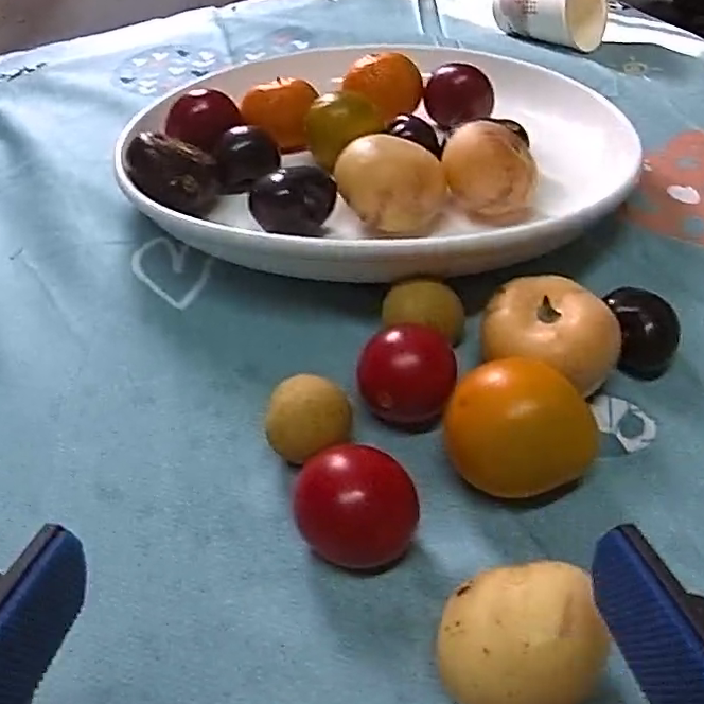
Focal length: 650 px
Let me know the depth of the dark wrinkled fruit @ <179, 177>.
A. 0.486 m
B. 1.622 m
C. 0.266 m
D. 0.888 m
C.
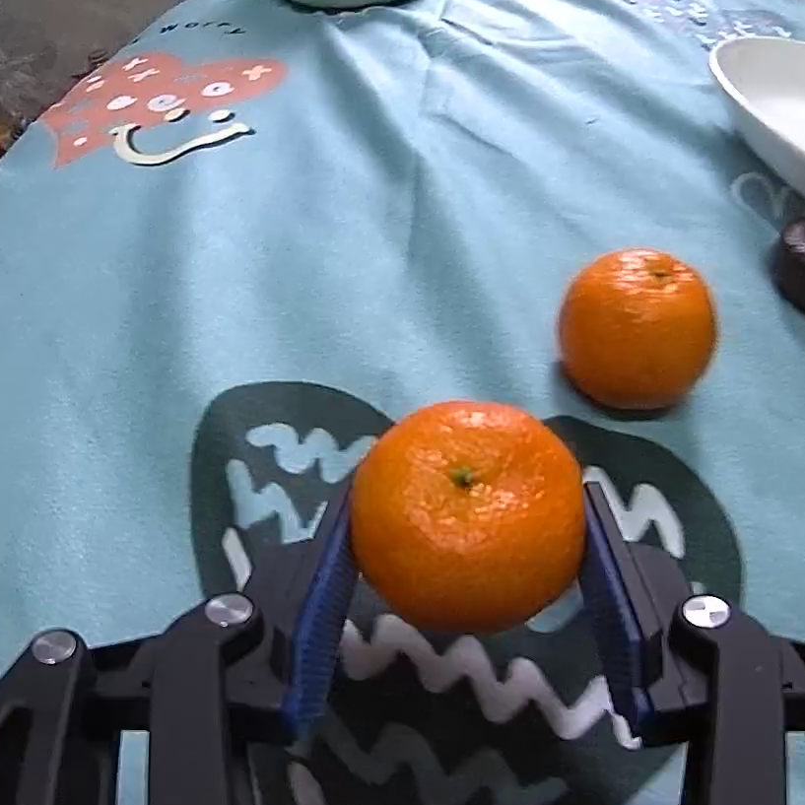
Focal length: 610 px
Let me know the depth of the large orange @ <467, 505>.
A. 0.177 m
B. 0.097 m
B.
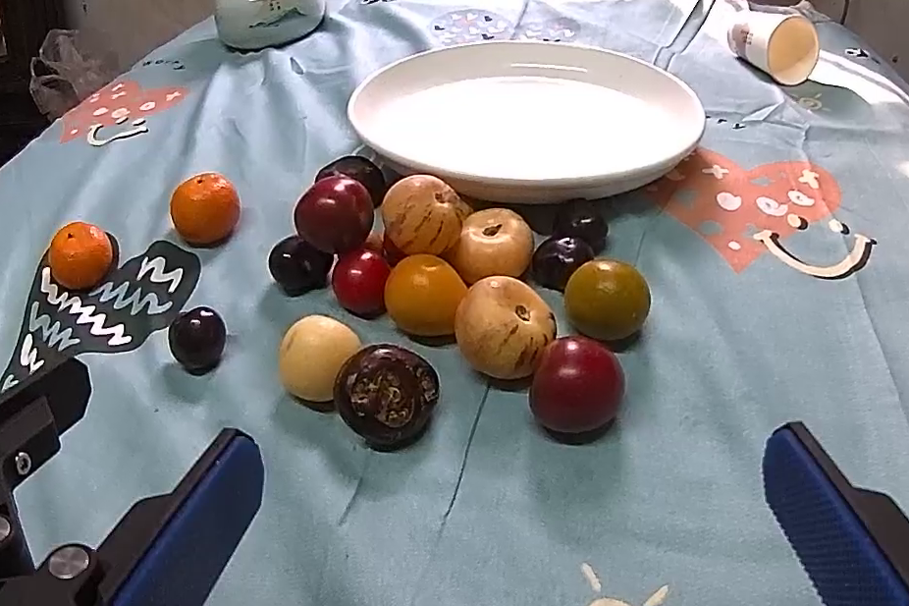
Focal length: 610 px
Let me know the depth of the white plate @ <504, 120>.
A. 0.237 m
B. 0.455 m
B.
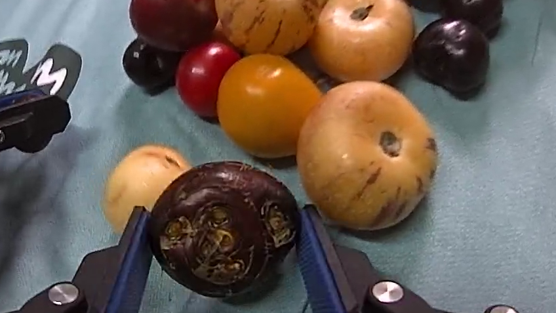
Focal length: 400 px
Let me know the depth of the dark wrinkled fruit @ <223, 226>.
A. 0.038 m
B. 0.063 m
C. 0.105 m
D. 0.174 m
C.
